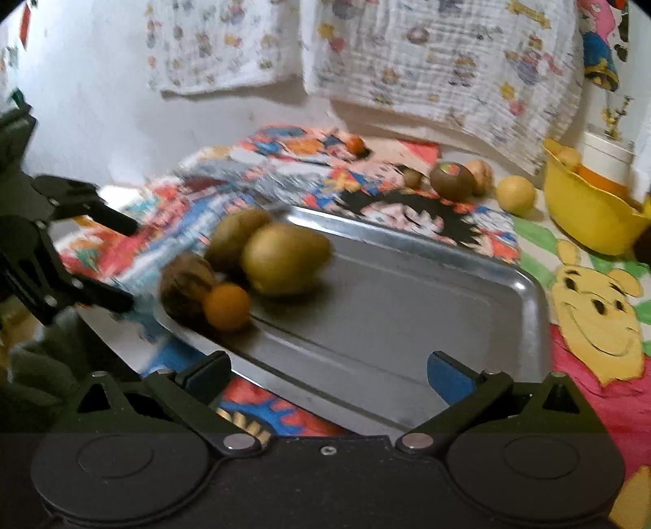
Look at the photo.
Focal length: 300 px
- the point at (411, 27) camera distance: 13.5 in
- dist the point at (261, 163) to the point at (471, 192): 12.9 in
- the point at (378, 20) / the point at (430, 39) distance: 3.5 in
- range to the point at (261, 163): 18.1 in
- depth at the point at (471, 192): 15.6 in
- the point at (141, 482)–the point at (411, 27) distance: 21.9 in
- camera-nearest of the point at (378, 20) and the point at (141, 482): The point at (141, 482)
